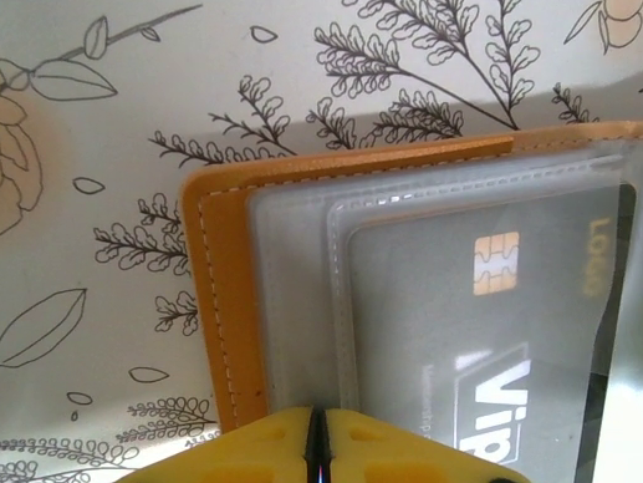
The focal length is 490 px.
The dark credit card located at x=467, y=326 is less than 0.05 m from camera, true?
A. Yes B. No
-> B.
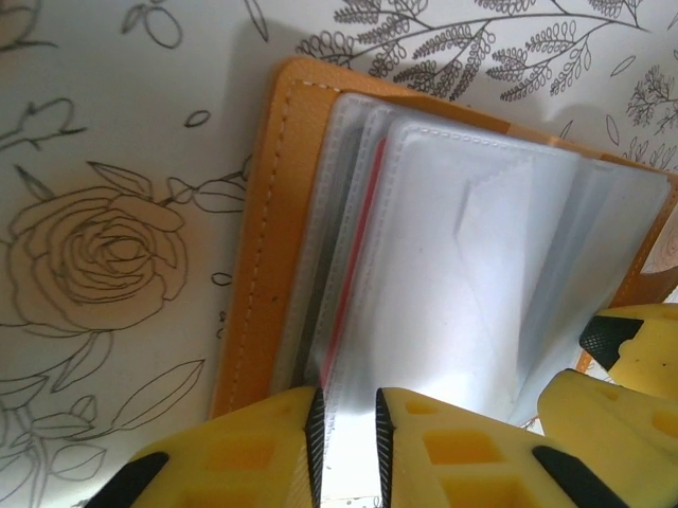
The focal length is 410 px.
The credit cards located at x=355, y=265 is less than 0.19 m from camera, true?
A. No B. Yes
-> B.
